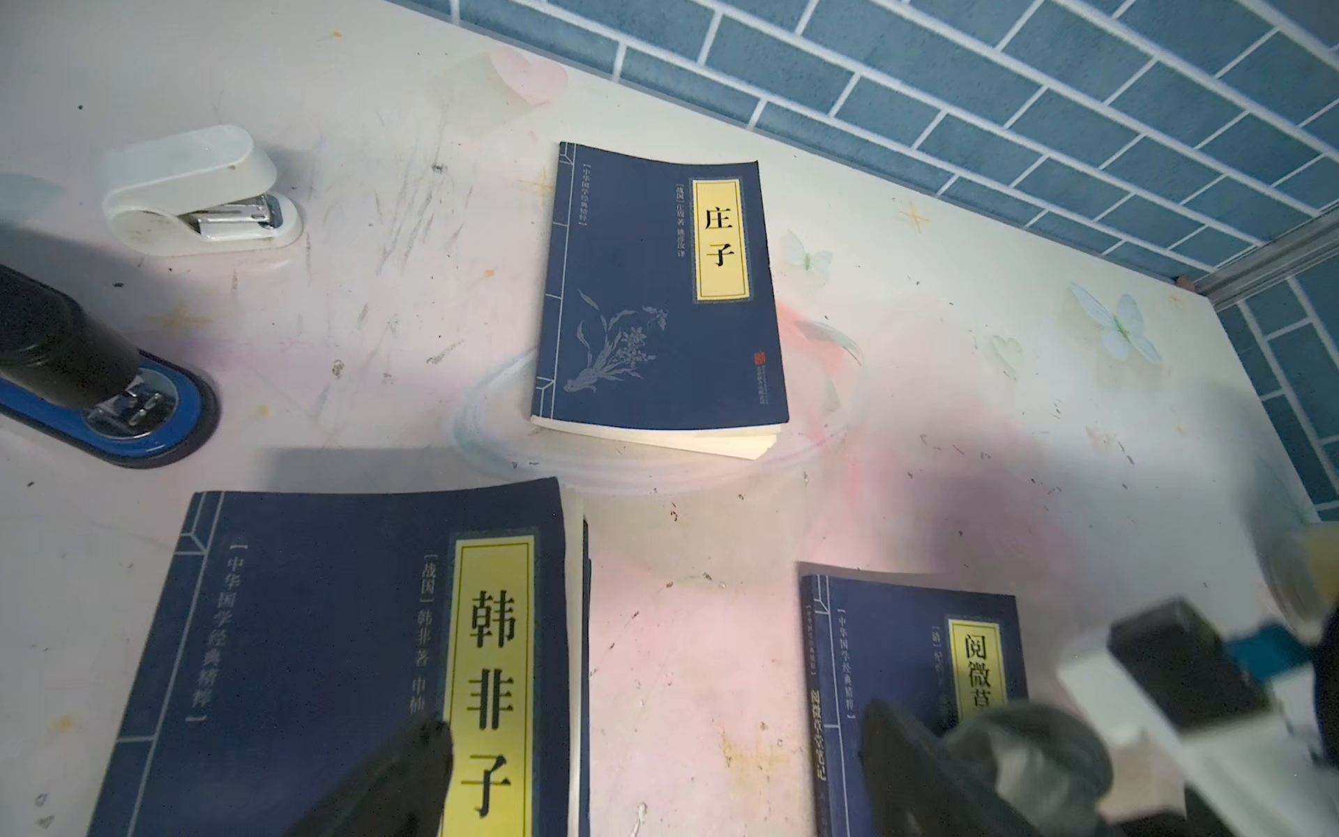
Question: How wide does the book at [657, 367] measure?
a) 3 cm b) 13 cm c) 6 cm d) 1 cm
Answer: b

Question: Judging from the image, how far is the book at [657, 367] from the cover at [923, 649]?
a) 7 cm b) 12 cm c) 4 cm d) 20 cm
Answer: d

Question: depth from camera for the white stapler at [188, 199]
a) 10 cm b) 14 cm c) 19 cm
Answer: c

